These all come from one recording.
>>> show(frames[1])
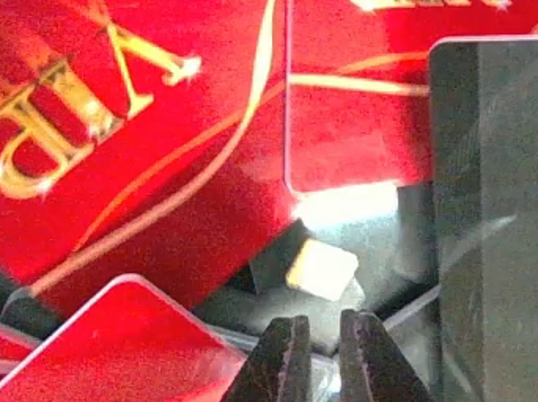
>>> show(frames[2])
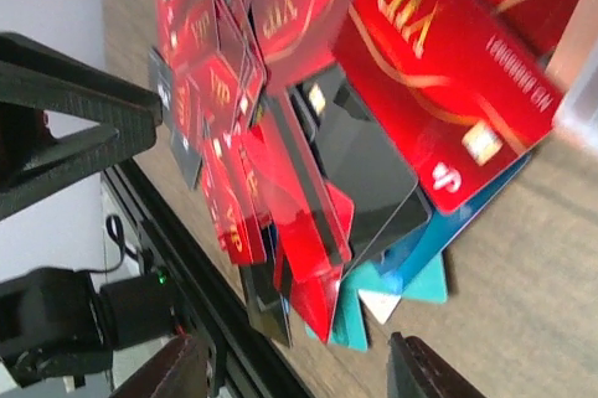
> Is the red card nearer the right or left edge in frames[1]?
Left
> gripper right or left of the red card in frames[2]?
Left
